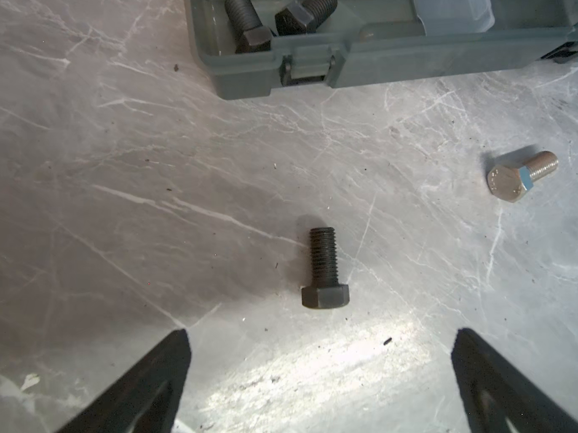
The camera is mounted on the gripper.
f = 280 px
1. Is the black bolt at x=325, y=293 positioned on the right or on the left of the screw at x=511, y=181, as seen in the image?
left
2. The screw remains still. In the picture, must the black bolt travel down or up to get to it?
up
